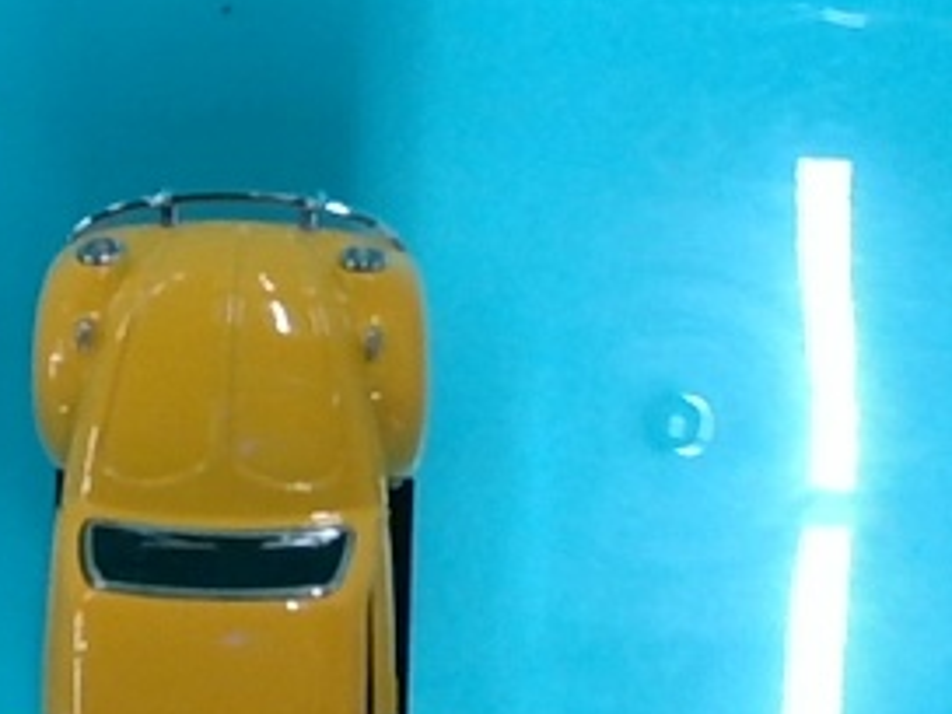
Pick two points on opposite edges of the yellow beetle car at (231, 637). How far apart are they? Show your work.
True span ≈ 3.9 cm
Edge pixels: (47, 637), (397, 637)
Span in the image = 397 - 47 = 350 px
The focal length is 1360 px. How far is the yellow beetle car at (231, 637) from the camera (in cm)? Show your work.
Distance from the camera = focal length · true span / span in the image = 1360 · 3.9 / 350 = 15.2 cm
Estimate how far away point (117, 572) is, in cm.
14.5
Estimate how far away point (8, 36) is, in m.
0.23
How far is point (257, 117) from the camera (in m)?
0.23
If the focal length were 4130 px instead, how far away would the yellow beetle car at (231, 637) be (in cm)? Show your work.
Distance from the camera = focal length · true span / span in the image = 4130 · 3.9 / 350 = 46.0 cm
